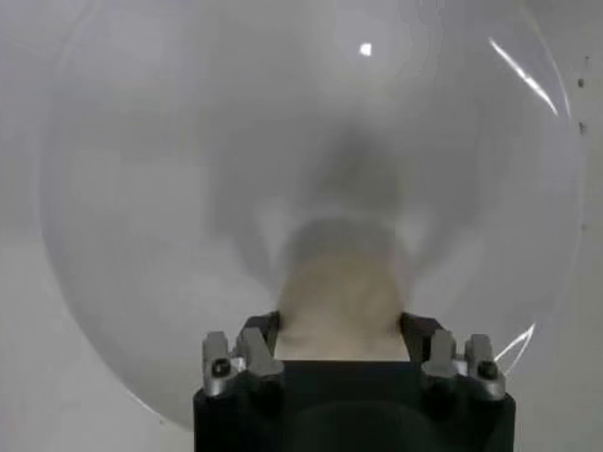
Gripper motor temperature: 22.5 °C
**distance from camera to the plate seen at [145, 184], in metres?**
0.236 meters

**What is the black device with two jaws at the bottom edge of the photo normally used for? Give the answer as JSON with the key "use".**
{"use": "gripping objects"}

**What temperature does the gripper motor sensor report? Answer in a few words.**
22.5 °C

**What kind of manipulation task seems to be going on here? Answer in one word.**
Grasping

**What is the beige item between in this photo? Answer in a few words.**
The gripper's two fingers

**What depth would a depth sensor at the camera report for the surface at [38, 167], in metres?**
0.223 meters

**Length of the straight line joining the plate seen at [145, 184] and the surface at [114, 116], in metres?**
0.041 meters

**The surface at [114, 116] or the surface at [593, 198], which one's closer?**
The surface at [114, 116]

